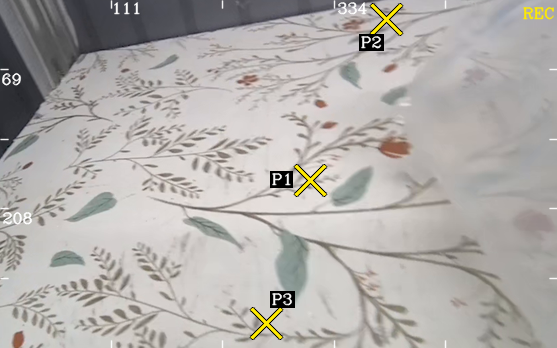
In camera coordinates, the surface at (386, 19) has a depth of 363 millimetres.
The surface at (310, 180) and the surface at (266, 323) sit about 84 millimetres from each other.
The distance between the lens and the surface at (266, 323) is 185 millimetres.
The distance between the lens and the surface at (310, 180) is 246 millimetres.
